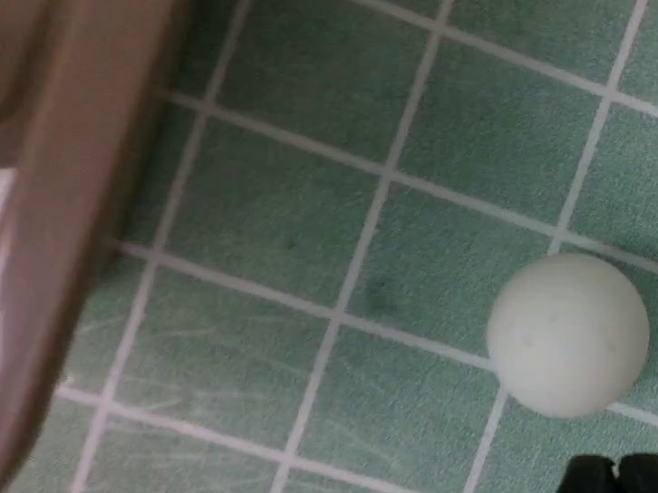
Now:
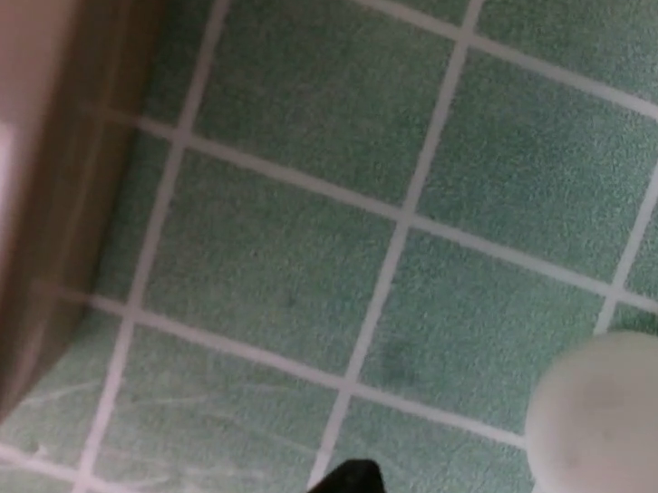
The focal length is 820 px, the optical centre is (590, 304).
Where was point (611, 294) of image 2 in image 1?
[556, 234]
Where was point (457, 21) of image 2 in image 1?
[432, 15]
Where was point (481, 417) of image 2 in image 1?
[452, 340]
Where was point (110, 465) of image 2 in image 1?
[129, 390]
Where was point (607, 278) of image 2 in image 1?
[553, 221]
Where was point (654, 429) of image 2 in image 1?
[595, 323]
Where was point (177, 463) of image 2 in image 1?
[188, 387]
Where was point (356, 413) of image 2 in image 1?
[344, 340]
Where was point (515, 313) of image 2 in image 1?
[478, 251]
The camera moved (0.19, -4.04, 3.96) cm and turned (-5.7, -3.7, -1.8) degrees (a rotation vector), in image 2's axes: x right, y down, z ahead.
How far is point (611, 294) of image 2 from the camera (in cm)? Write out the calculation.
Match in image 1: (556, 234)
Lens distortion: small
Corrected for the turn = (556, 234) rotated by (5.7, 3.7, 1.8) degrees = (612, 151)
Parallax in y = 151 - 294 = -143 px
Pixels from centre = 151 - 304 = -153 px
Depth = (focal length × move down - pixels from centre × move ahead) / parallax = (820 × (-4.04) - (-153) × 3.96) / (-143) = (-3312.8 - (-605.88)) / (-143) = -2706.92 / (-143) = 18.9 cm
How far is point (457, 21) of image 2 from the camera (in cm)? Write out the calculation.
Match in image 1: (432, 15)
Lens distortion: small
Corrected for the turn = (432, 15) rotated by (5.7, 3.7, 1.8) degrees = (492, -81)
Parallax in y = -81 - 21 = -102 px
Pixels from centre = -81 - 304 = -385 px
Depth = (focal length × move down - pixels from centre × move ahead) / parallax = (820 × (-4.04) - (-385) × 3.96) / (-102) = (-3312.8 - (-1524.6)) / (-102) = -1788.2 / (-102) = 17.5 cm
